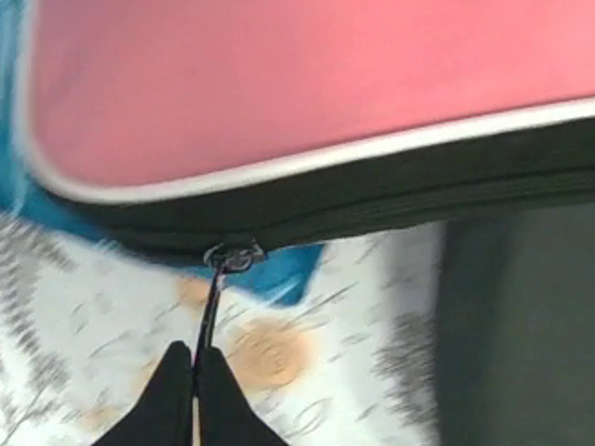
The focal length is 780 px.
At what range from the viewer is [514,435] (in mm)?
254

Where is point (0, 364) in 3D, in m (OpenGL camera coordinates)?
(-0.128, -0.061, -0.322)

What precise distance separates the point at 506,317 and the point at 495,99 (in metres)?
0.13

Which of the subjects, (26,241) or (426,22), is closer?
(426,22)

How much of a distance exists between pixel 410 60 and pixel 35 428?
0.888 feet

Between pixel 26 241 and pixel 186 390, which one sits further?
pixel 26 241

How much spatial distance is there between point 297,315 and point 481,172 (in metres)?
0.17

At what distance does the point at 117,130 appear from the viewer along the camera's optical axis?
0.14 metres

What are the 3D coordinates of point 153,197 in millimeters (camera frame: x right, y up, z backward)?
(-25, 4, -132)

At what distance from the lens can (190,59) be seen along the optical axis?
0.14m

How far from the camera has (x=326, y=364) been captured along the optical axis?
298mm

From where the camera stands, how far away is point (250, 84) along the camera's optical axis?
13.2cm

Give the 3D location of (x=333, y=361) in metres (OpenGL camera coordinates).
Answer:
(0.013, -0.052, -0.297)

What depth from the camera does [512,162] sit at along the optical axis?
0.12 metres

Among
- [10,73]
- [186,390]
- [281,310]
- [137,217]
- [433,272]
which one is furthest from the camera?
[281,310]

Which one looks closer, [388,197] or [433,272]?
[388,197]

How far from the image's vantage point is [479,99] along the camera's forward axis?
0.403 ft

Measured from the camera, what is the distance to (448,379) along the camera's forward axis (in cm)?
25.6

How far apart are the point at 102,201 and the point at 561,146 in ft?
0.24

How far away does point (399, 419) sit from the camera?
0.30 m

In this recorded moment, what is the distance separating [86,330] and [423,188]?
215mm

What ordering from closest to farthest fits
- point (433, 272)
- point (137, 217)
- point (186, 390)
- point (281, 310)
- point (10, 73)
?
1. point (186, 390)
2. point (137, 217)
3. point (10, 73)
4. point (433, 272)
5. point (281, 310)

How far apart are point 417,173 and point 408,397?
187mm
